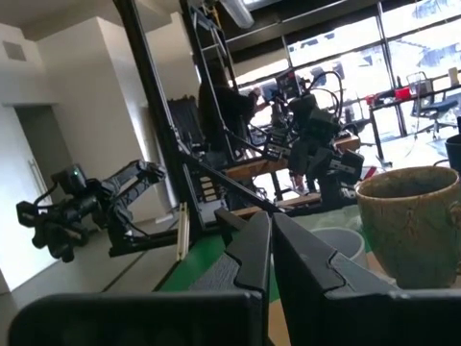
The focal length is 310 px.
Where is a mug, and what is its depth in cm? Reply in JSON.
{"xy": [415, 208], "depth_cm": 29.5}
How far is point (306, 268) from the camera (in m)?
0.070
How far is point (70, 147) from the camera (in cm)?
405.1
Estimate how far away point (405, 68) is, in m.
4.057
